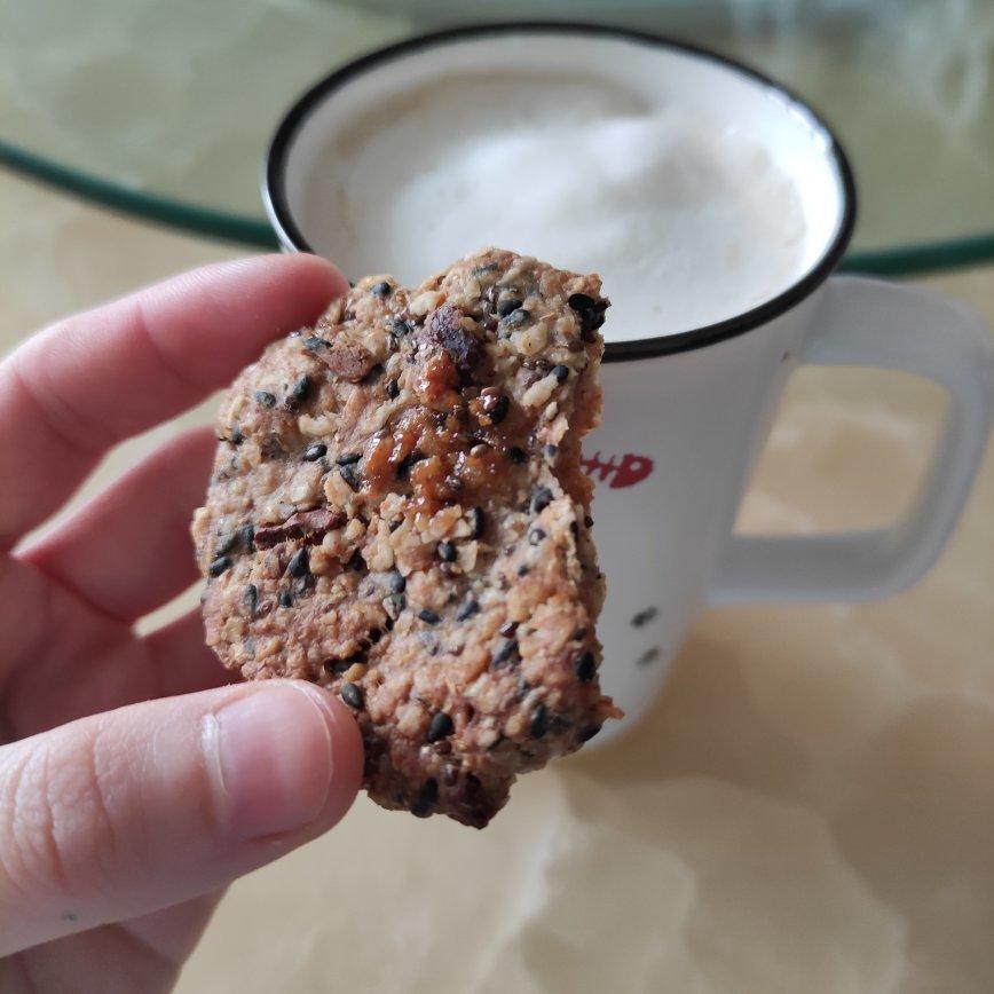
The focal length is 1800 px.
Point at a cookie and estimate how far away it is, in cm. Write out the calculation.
Position in the image: (421, 525)
Opposite edges: (421, 286), (421, 813)
Apparent size = 813 - 286 = 527 px
Physical size ~ 5.8 cm
Distance from the camera = focal length * physical size / apparent size = 1800 * 5.8 / 527 = 19.8 cm
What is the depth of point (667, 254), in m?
0.230
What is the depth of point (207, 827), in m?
0.197
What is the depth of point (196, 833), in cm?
19.6
